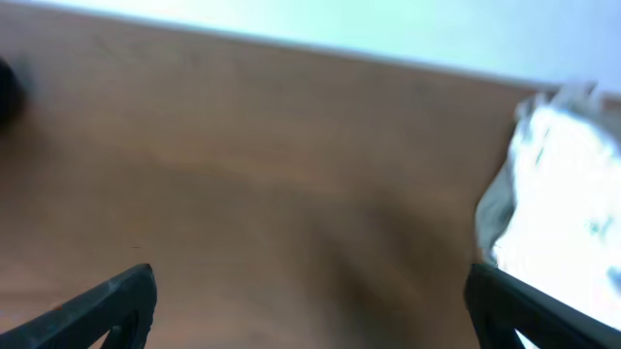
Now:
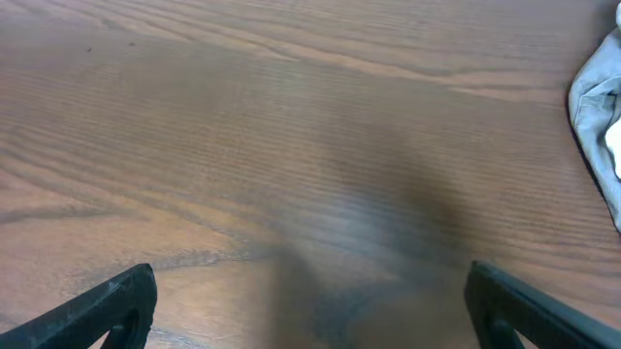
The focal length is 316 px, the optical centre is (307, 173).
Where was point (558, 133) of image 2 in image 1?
[469, 240]
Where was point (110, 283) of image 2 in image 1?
on the gripper
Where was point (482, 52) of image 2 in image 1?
[421, 172]
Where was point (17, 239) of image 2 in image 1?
hidden
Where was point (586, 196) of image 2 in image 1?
hidden
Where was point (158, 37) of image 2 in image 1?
[186, 164]
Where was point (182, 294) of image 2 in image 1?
out of view
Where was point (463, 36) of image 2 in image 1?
[408, 158]
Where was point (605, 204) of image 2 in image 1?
hidden
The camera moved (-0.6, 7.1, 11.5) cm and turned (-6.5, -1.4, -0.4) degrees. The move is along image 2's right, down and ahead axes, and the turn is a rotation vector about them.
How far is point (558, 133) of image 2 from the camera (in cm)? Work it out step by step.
Match in image 1: (469, 240)
Lens distortion: small
Without the rotation = (469, 240) rotated by (6.5, 1.4, 0.4) degrees = (476, 205)
Shift in x = 476 - 558 = -82 px
Pixels from centre = 476 - 307 = 169 px
Depth = (focal length × move right - pixels from centre × move ahead) / shift = (316 × (-0.6) - 169 × 11.5) / (-82) = (-189.6 - 1943.5) / (-82) = -2133.1 / (-82) = 26.0 cm
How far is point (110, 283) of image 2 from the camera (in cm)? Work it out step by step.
Match in image 1: it moves with the camera, so can't triangulate
Estimated depth ≈ 7.8 cm
